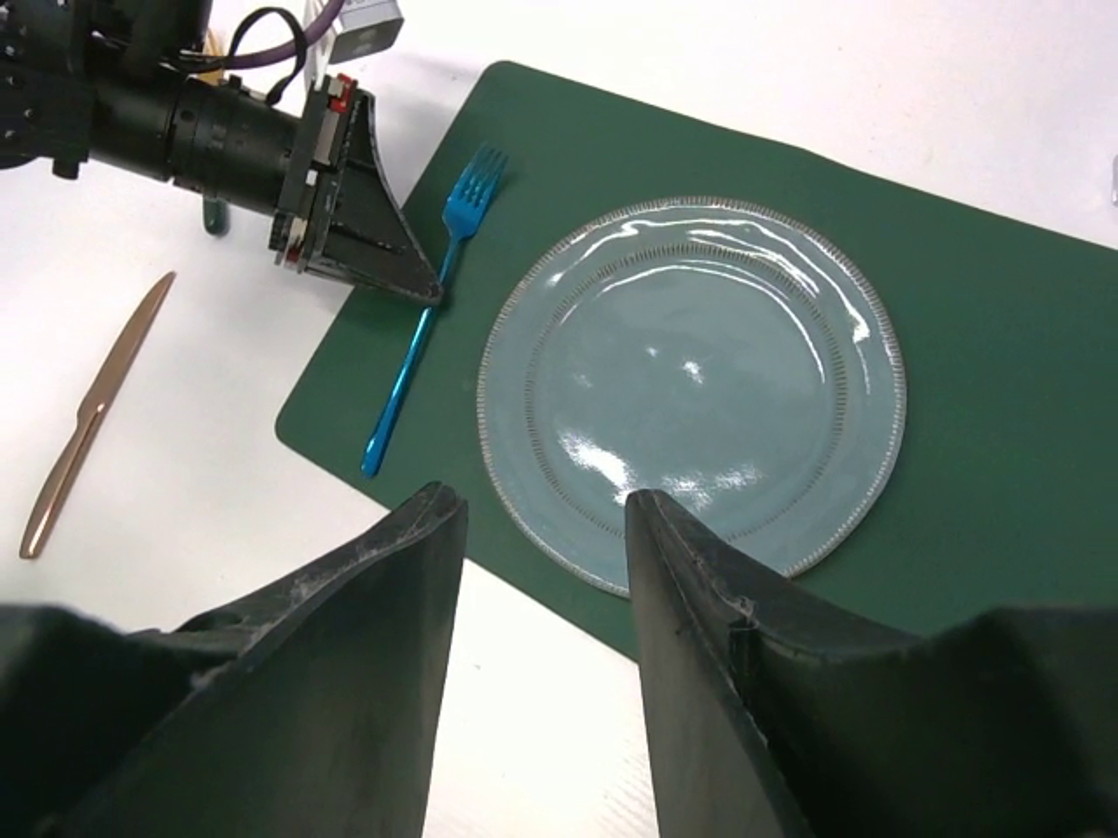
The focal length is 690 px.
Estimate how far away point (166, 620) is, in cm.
42.3
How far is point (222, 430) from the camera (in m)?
0.449
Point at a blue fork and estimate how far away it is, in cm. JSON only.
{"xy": [425, 315], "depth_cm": 42.9}
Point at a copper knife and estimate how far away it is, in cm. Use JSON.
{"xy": [96, 419], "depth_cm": 47.5}
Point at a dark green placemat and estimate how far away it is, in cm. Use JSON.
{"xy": [979, 350], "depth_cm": 35.0}
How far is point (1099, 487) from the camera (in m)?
0.321
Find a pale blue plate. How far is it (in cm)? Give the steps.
Location: (690, 393)
Edges: (479, 419), (902, 365)
Size in the image = √((902 − 479)² + (419 − 365)²) = 426 px
Actual size ≈ 22.3 cm
Depth = focal length × actual size / size in the image = 690 × 22.3 / 426 = 36.1 cm
